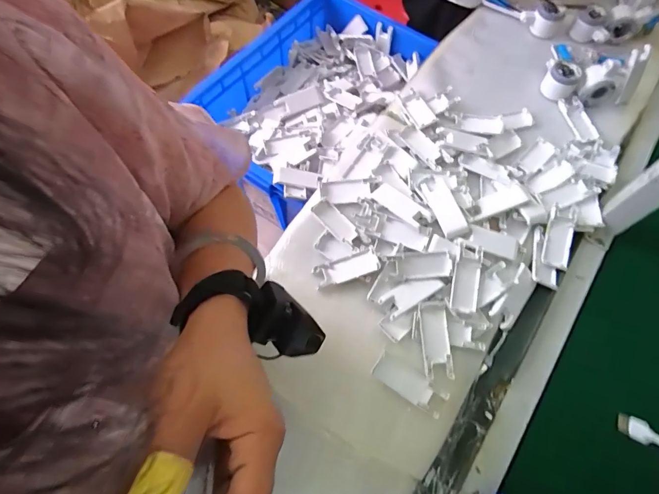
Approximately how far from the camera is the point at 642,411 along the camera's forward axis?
2.180 ft

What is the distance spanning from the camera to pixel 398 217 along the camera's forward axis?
609 millimetres

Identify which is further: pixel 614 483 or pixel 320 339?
pixel 614 483

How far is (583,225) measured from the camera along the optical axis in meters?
0.61

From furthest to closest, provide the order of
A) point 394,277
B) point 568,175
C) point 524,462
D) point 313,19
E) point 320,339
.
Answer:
point 313,19 > point 524,462 > point 568,175 > point 394,277 > point 320,339

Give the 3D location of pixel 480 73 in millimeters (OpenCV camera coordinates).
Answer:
(305, -350, 776)

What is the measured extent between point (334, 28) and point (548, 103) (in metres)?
0.54

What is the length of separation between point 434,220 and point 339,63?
55.5 centimetres

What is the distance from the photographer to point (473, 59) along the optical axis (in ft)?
2.59

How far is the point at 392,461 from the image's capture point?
502 mm

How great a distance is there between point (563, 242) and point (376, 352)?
13.75 inches

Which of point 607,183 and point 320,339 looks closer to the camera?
point 320,339

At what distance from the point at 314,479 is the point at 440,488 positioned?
0.532ft

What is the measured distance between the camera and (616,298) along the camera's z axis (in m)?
0.72

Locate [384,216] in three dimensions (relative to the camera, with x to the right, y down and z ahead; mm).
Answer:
(88, -49, 618)

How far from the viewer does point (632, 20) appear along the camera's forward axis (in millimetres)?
772

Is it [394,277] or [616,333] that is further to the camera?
[616,333]

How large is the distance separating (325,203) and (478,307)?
11.35 inches

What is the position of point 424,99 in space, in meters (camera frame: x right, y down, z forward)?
(0.180, -0.278, 0.730)

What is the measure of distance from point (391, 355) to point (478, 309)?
14.8 centimetres

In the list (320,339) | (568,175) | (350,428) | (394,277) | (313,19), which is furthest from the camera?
(313,19)

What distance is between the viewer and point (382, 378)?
537 mm

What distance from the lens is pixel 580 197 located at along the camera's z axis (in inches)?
24.75
